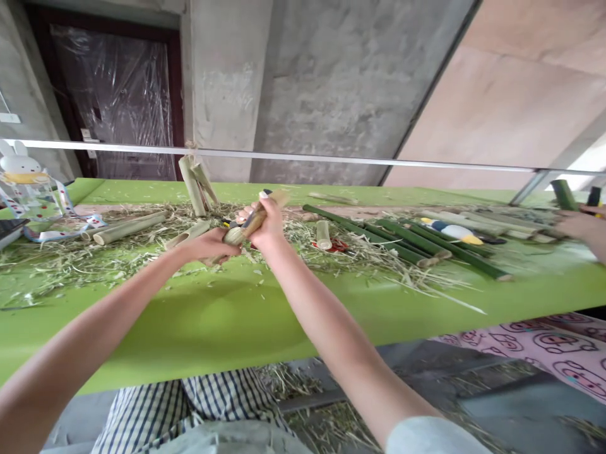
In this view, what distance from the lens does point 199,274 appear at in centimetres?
33.2

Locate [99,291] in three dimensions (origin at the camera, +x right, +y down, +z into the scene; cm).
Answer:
(-30.6, 13.6, 23.1)

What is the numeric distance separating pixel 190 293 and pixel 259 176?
7.684ft

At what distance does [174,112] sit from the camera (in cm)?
149.5

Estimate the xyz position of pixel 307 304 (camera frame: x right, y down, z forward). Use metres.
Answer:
(0.004, 0.146, 0.304)

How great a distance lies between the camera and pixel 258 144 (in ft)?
7.184

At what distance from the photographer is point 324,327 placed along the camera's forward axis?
292mm

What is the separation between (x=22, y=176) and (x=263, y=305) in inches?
26.65

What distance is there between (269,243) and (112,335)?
25.6 cm

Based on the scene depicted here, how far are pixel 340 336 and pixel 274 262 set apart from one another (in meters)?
0.146

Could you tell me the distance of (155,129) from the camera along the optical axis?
1.511m

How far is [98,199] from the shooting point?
23.58 inches

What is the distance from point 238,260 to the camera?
1.351ft

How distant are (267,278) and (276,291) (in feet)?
0.118

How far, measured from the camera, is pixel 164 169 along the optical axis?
69.14 inches

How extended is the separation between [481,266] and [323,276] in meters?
0.399

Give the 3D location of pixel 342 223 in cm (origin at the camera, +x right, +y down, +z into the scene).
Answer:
(12.3, -1.6, 76.2)

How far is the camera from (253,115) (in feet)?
5.166
